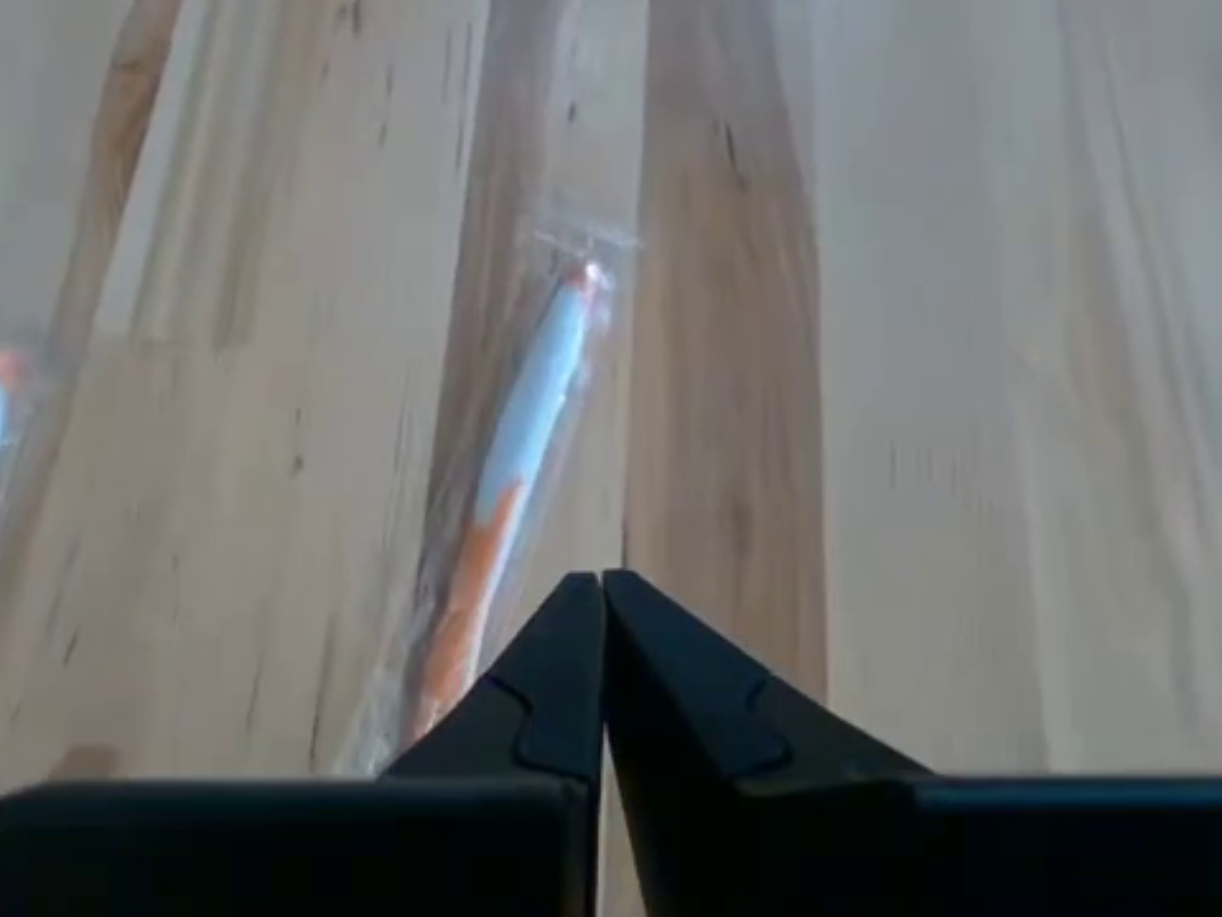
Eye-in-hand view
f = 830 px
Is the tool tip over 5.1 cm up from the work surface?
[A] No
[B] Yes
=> [B]
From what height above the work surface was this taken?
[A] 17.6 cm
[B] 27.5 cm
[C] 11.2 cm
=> [A]
